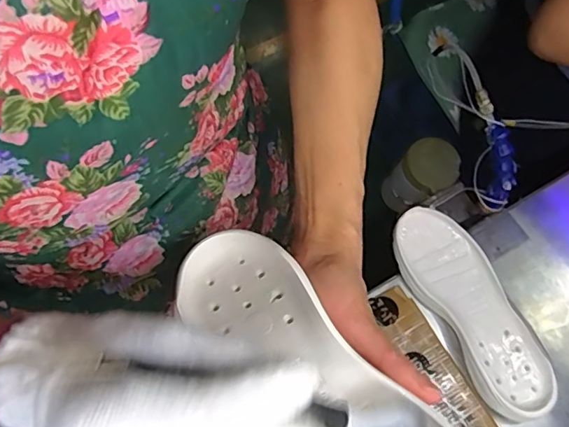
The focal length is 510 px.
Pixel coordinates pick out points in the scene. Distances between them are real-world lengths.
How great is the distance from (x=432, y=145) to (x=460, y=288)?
194 millimetres

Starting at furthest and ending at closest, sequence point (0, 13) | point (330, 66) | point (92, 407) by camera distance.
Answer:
point (330, 66), point (92, 407), point (0, 13)

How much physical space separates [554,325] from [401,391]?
414 mm

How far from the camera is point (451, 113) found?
0.945 metres

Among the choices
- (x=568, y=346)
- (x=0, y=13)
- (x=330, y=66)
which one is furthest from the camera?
(x=568, y=346)

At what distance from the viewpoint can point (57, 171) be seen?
0.232 metres

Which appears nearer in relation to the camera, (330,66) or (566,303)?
(330,66)

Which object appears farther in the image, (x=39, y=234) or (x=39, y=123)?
(x=39, y=234)

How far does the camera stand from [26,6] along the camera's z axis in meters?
0.171

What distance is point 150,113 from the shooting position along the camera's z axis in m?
0.235

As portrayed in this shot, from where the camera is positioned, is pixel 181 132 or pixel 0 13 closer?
pixel 0 13

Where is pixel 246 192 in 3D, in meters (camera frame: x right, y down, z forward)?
(-0.031, -0.018, 0.410)

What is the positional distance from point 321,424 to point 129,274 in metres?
0.209

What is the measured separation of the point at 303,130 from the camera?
1.238ft

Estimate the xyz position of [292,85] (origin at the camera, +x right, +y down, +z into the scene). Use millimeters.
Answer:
(6, -100, 392)

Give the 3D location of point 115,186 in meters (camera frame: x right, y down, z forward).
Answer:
(-0.090, -0.014, 0.267)

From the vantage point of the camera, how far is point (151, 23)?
20.3 cm

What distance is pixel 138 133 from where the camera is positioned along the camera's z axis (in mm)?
240

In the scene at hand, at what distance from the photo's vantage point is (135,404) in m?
0.194

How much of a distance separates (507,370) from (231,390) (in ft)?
1.485

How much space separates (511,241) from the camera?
633 millimetres

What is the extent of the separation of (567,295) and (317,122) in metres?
0.415

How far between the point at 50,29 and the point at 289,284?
0.200 m
